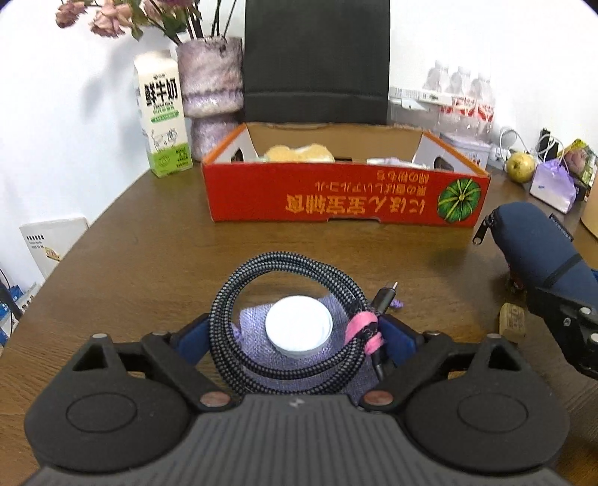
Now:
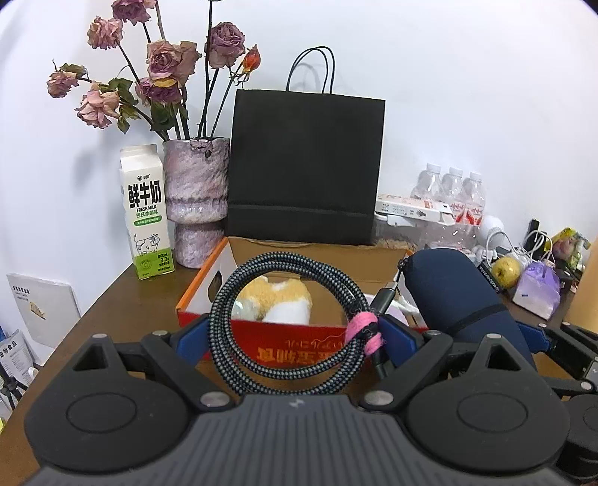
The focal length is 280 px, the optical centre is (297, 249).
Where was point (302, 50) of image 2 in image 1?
out of view
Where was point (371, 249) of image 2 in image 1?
[389, 130]
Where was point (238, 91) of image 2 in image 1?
out of view
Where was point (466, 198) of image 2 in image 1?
[476, 96]
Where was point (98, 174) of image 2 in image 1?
[108, 97]
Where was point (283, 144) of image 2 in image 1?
[295, 35]
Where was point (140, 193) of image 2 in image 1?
[157, 91]
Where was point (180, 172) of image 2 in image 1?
[196, 68]
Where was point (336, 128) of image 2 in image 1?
[345, 20]
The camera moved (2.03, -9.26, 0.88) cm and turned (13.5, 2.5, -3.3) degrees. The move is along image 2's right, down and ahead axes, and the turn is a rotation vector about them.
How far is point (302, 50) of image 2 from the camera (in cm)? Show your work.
Match in image 1: out of view, so can't triangulate
Depth ≈ 45.9 cm
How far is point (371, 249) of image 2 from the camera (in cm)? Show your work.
Match in image 1: (389, 130)
Lens distortion: too large to triangulate
Depth ≈ 47.7 cm
